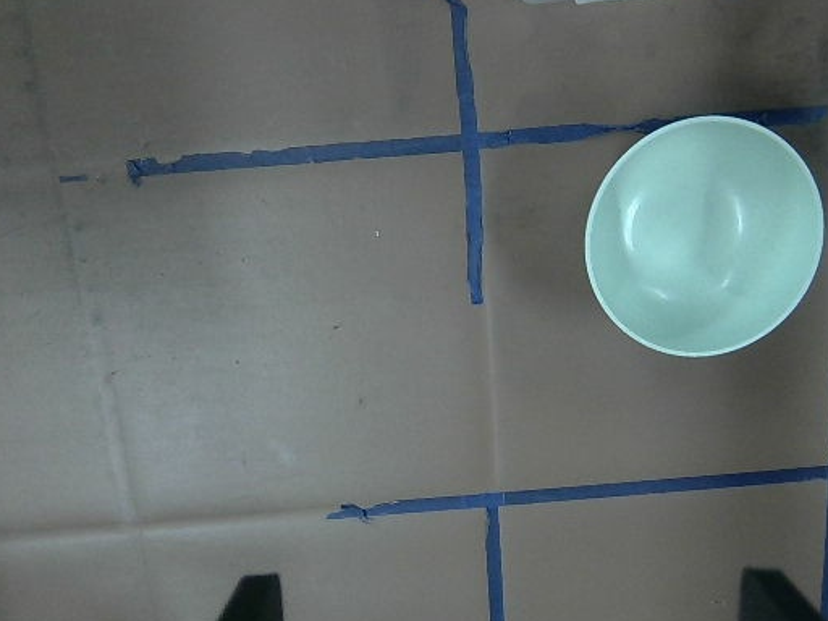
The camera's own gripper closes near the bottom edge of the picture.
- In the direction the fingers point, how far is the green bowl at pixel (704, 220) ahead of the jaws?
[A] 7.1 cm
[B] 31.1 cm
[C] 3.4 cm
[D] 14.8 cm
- [B]
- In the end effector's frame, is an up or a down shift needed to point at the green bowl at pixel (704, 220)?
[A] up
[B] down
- [A]
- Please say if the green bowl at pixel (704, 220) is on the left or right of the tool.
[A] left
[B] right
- [B]
